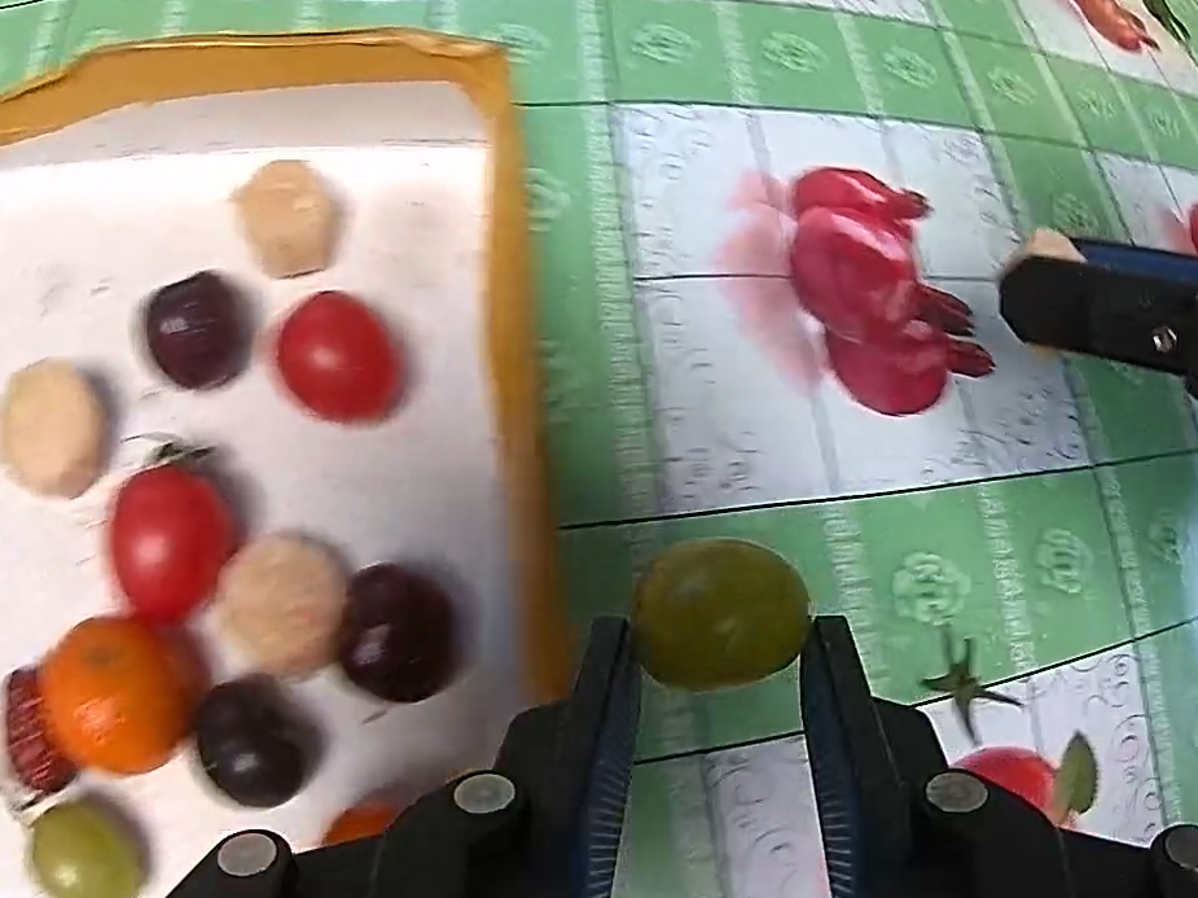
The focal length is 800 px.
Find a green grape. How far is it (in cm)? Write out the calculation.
Location: (716, 605)
Edges: (633, 614), (808, 614)
Size in the image = 808 - 633 = 175 px
Physical size ~ 2.6 cm
Distance = focal length * physical size / size in the image = 800 * 2.6 / 175 = 11.9 cm
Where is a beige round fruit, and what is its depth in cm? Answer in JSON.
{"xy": [47, 419], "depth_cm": 14.0}
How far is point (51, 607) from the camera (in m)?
0.140
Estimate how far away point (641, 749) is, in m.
0.175
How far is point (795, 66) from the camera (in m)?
0.266
